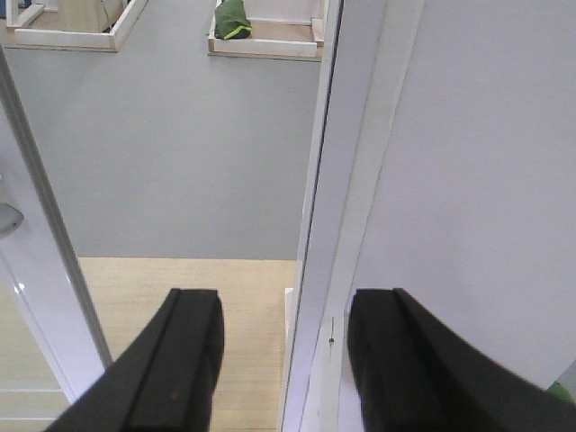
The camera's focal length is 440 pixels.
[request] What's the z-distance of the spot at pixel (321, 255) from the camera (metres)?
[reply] 0.501 metres
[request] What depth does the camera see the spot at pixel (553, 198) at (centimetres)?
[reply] 48.4 centimetres
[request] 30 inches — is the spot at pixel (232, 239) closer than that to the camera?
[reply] no
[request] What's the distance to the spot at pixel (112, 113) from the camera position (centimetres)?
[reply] 201.8 centimetres
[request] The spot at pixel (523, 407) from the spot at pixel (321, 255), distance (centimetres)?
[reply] 43.3 centimetres
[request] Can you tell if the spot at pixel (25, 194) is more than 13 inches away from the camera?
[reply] yes
